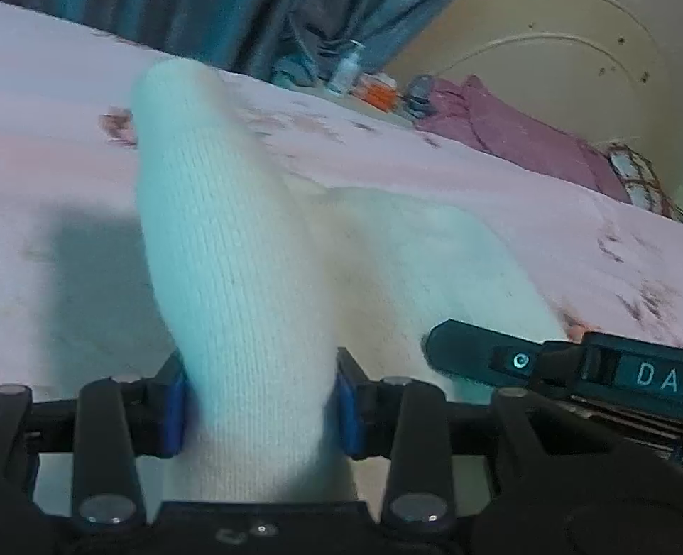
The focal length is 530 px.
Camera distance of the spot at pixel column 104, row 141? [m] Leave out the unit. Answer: 0.31
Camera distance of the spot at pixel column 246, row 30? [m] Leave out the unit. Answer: 1.38
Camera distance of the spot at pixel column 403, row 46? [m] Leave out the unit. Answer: 1.57
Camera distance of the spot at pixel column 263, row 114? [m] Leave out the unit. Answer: 0.45
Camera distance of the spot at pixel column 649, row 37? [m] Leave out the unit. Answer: 1.78
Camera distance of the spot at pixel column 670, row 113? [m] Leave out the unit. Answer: 2.12
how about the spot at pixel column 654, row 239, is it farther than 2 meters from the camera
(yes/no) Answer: No.
